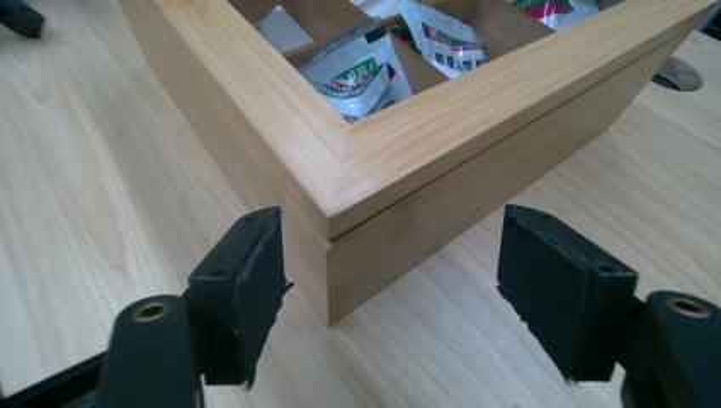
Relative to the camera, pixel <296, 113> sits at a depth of 4.3 inches.
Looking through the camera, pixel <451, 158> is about 4.3 inches away.
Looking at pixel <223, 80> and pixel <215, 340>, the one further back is pixel <223, 80>.
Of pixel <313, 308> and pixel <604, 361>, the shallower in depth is pixel <604, 361>.
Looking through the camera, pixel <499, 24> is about 7.5 inches away.
